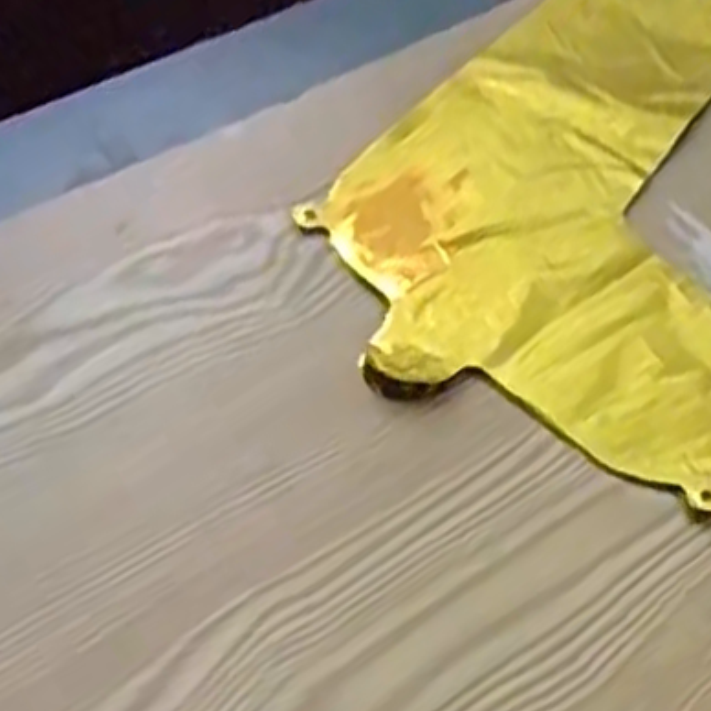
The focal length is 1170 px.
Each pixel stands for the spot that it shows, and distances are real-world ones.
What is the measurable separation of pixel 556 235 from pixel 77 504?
10.58 inches

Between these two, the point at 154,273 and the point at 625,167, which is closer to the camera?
the point at 154,273

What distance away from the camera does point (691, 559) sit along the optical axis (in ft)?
1.452

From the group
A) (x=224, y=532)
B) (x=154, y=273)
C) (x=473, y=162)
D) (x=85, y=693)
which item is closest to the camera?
(x=85, y=693)

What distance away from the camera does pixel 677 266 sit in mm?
566

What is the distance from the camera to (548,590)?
1.415 ft

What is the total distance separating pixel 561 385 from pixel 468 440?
52mm

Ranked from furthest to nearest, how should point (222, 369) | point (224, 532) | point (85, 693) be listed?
1. point (222, 369)
2. point (224, 532)
3. point (85, 693)

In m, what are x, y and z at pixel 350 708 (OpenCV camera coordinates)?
(-0.002, 0.120, 0.394)

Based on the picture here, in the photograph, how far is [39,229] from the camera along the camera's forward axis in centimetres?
56.2

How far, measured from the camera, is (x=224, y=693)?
397mm

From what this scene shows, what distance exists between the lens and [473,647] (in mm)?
412

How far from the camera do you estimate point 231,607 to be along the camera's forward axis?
422mm

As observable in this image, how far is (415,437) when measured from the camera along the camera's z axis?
0.483m

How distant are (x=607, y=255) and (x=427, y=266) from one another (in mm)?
89

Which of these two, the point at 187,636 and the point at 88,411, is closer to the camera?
the point at 187,636

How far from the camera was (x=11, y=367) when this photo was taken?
500 millimetres

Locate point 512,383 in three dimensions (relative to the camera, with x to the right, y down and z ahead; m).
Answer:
(0.067, 0.012, 0.503)

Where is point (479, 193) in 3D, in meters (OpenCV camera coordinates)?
(0.062, -0.081, 0.592)

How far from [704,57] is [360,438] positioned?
36.0cm

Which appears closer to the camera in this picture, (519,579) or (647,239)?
(519,579)

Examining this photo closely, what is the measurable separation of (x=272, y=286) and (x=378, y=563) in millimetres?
163

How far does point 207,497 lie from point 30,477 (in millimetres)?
69
